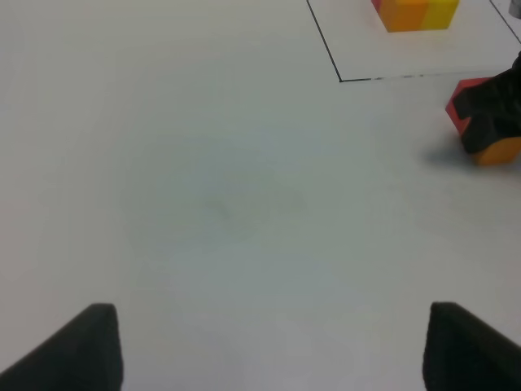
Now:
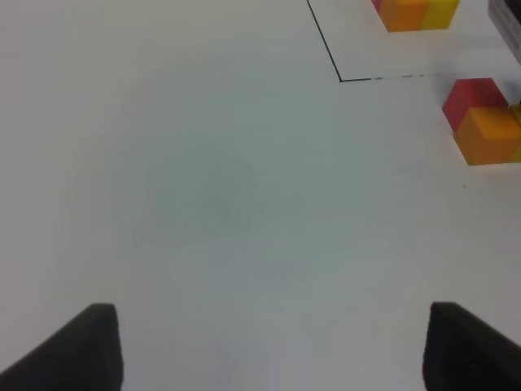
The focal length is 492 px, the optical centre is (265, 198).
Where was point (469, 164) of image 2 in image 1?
[471, 164]
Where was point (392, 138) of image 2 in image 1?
[394, 139]
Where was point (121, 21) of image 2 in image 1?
[120, 21]
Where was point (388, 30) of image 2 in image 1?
[388, 30]
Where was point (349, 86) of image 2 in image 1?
[349, 86]
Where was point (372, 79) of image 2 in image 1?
[372, 79]
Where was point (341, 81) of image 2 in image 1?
[341, 81]
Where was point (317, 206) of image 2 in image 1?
[318, 207]
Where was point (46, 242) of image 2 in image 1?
[44, 243]
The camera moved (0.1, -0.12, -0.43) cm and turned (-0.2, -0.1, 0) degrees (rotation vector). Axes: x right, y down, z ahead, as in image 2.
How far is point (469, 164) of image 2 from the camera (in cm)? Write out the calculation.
In image 1: (471, 164)
Lens distortion: small
With the camera's turn undone = (471, 164) rotated by (0.2, 0.1, 0) degrees = (472, 162)
Parallax in x = 472 - 469 = 3 px, too small to triangulate
Depth by eye: about 48.1 cm
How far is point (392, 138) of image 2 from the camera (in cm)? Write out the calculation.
In image 1: (394, 139)
Lens distortion: small
With the camera's turn undone = (394, 139) rotated by (0.2, 0.1, 0) degrees = (395, 137)
Parallax in x = 395 - 392 = 3 px, too small to triangulate
Depth by eye: about 49.5 cm
